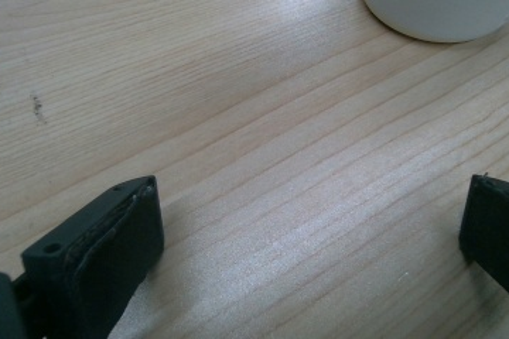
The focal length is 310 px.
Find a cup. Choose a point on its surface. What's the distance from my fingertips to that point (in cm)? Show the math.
Where the fingertips would meet: pixel (304, 190), depth ≈ 11.4 cm
Cup: pixel (433, 20), depth ≈ 13.3 cm
Ahead = object depth - fingertip depth = 13.3 - 11.4 = 1.9 cm
Right of the fingertips ≈ 5.8 cm
Down from the fingertips ≈ -7.3 cm
Distance = √(ahead² + right² + down²) = √(1.9² + 5.8² + (-7.3)²) = 9.5 cm
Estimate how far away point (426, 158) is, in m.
0.118
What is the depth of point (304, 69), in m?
0.136
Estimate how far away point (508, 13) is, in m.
0.137
